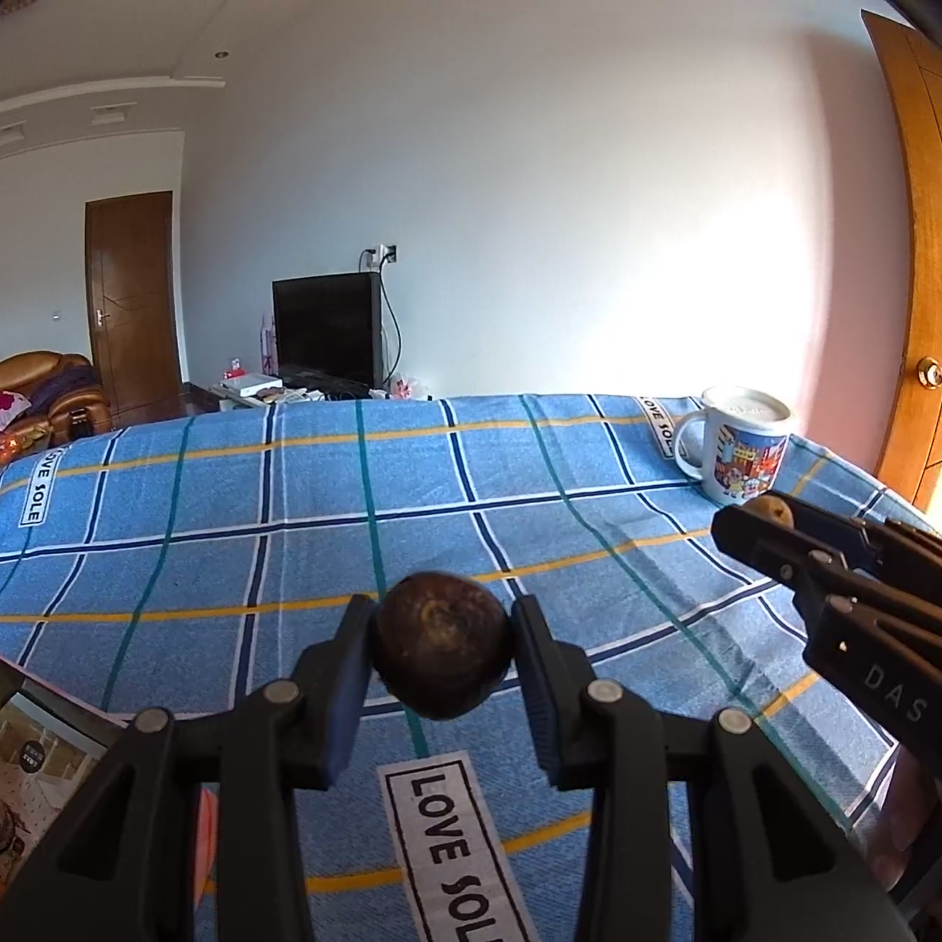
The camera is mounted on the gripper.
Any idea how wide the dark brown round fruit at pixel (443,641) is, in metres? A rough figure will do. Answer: 0.04
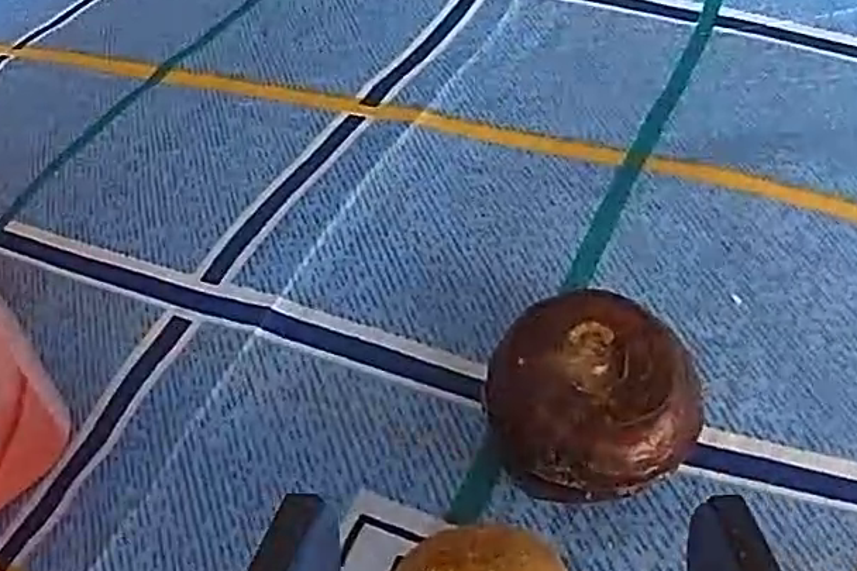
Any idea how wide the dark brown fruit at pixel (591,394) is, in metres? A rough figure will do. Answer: 0.04
